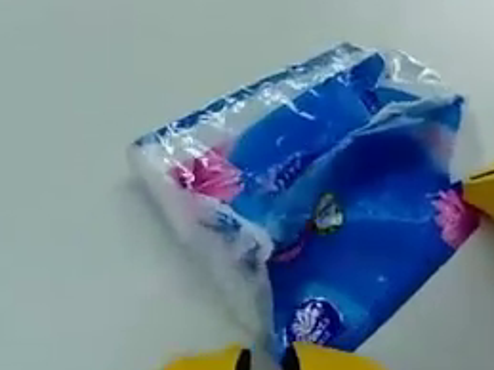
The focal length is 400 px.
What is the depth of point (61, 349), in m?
0.110
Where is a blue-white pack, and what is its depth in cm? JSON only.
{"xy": [308, 191], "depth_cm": 14.0}
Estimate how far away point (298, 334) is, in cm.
12.7
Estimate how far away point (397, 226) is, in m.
0.160
